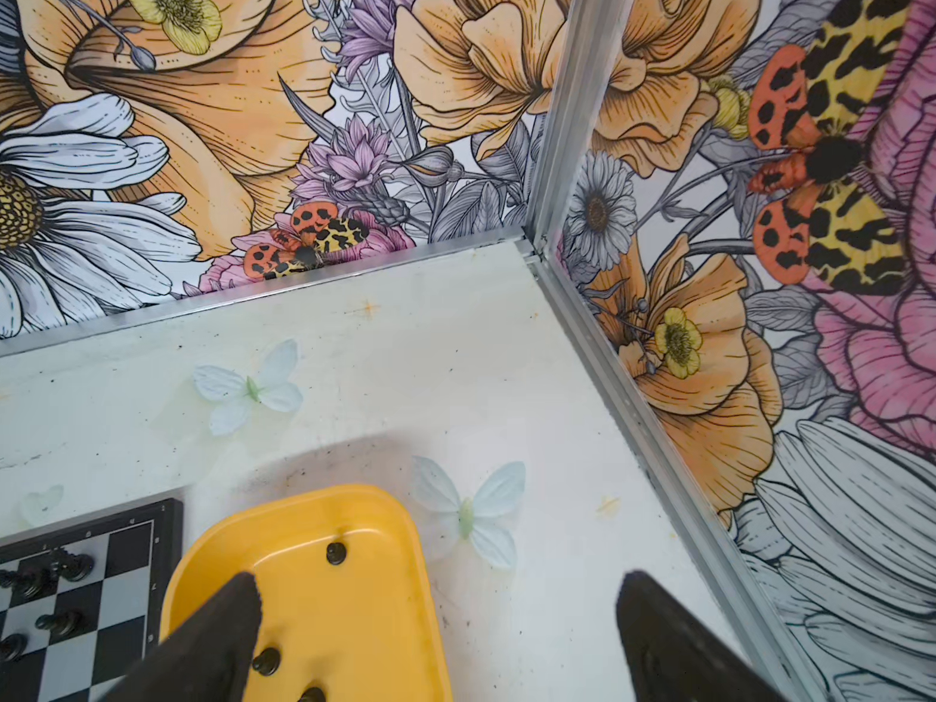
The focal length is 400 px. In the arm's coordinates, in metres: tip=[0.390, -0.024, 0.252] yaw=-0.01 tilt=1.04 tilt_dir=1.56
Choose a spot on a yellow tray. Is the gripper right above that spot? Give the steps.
Yellow tray: at (348, 616)
Where the gripper would land: (433, 623)
Gap right in the picture ≈ -0.064 m
Gap up in the picture ≈ 0.006 m
Picture right, in the arm's axes = (cos(yaw), sin(yaw)) = (cos(-0.01), sin(-0.01)) = (1.000, -0.010)
Picture up, in the arm's axes = (-sin(yaw), cos(yaw)) = (0.010, 1.000)
Move = gap right × picture right + gap up × picture up = -0.064 × (1.000, -0.010) + 0.006 × (0.010, 1.000) = (-0.064, 0.007) m
Goal = tip + move = (0.390, -0.024) + (-0.064, 0.007) = (0.326, -0.017) m
Distance to move = √((-0.064)² + 0.007²) = 0.064 m
Lined up (within 0.02 m)? 0.064 ≥ 0.02, so no
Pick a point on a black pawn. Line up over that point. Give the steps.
Black pawn: at (65, 621)
Where the gripper would land: (433, 623)
Gap right in the picture ≈ -0.262 m
Gap up in the picture ≈ 0.004 m
Picture right, in the arm's axes = (cos(yaw), sin(yaw)) = (cos(-0.01), sin(-0.01)) = (1.000, -0.010)
Picture up, in the arm's axes = (-sin(yaw), cos(yaw)) = (0.010, 1.000)
Move = gap right × picture right + gap up × picture up = -0.262 × (1.000, -0.010) + 0.004 × (0.010, 1.000) = (-0.262, 0.007) m
Goal = tip + move = (0.390, -0.024) + (-0.262, 0.007) = (0.128, -0.017) m
Distance to move = √((-0.262)² + 0.007²) = 0.262 m
Lined up already (within 0.02 m)? 0.262 ≥ 0.02, so no
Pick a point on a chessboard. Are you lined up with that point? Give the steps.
Chessboard: at (30, 621)
Where the gripper would land: (433, 623)
Gap right in the picture ≈ -0.292 m
Gap up in the picture ≈ 0.005 m
Picture right, in the arm's axes = (cos(yaw), sin(yaw)) = (cos(-0.01), sin(-0.01)) = (1.000, -0.010)
Picture up, in the arm's axes = (-sin(yaw), cos(yaw)) = (0.010, 1.000)
Move = gap right × picture right + gap up × picture up = -0.292 × (1.000, -0.010) + 0.005 × (0.010, 1.000) = (-0.292, 0.008) m
Goal = tip + move = (0.390, -0.024) + (-0.292, 0.008) = (0.098, -0.016) m
Distance to move = √((-0.292)² + 0.008²) = 0.292 m
Lined up (within 0.02 m)? 0.292 ≥ 0.02, so no
